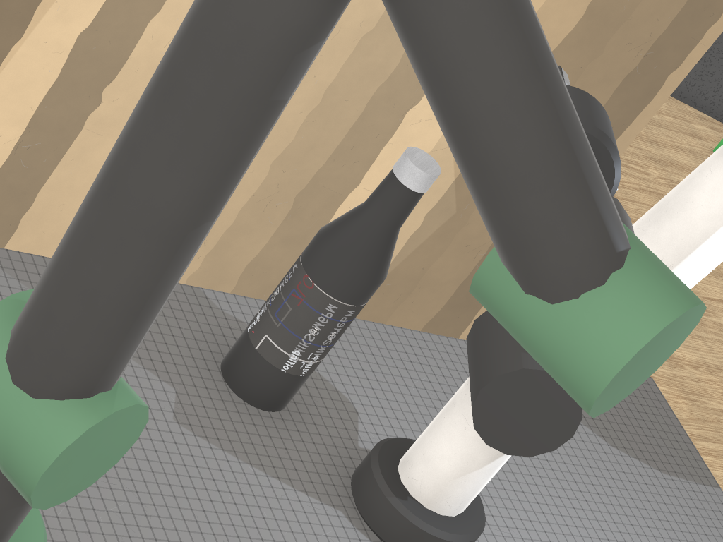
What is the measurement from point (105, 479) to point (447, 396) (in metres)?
0.416

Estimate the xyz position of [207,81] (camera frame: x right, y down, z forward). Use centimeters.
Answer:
(-7.6, -9.3, 105.7)

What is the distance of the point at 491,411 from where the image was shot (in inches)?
59.07

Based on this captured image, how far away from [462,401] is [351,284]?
11.6 centimetres

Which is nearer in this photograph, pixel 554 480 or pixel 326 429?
pixel 326 429

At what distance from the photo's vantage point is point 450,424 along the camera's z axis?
5.060ft

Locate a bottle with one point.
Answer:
(325, 289)

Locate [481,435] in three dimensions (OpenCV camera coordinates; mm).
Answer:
(85, 116, 1512)

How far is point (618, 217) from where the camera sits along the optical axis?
1120 millimetres

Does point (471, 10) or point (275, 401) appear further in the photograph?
point (275, 401)

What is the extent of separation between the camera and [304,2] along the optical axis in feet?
3.353

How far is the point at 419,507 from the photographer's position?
1.561 metres

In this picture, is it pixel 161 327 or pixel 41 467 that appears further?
pixel 161 327

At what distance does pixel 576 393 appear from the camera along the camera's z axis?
1134 millimetres

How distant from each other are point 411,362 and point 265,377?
0.225 metres

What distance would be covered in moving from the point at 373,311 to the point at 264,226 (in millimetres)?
199

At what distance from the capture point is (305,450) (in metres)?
1.597

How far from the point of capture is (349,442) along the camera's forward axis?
5.376 feet
